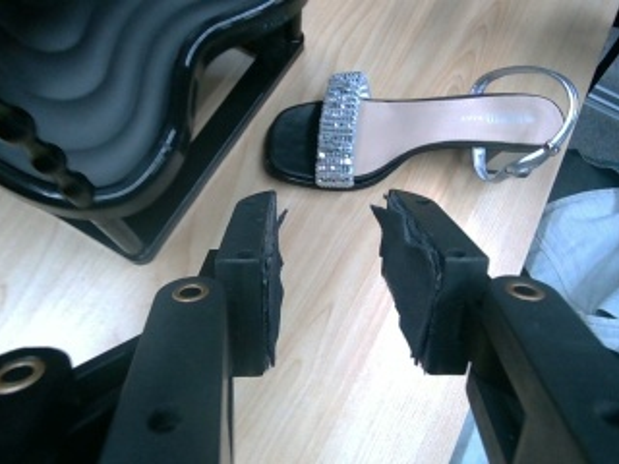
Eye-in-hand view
**Locate the sandal and estimate the distance from the camera (cm).**
[414, 126], 35.7 centimetres

